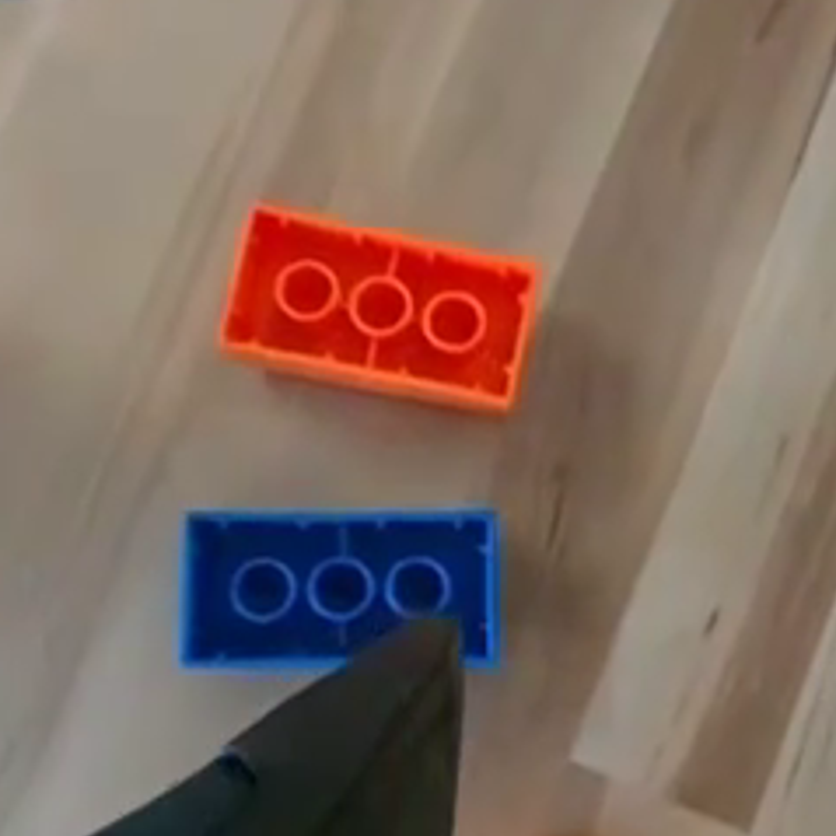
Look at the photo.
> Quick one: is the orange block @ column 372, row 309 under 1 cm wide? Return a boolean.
false
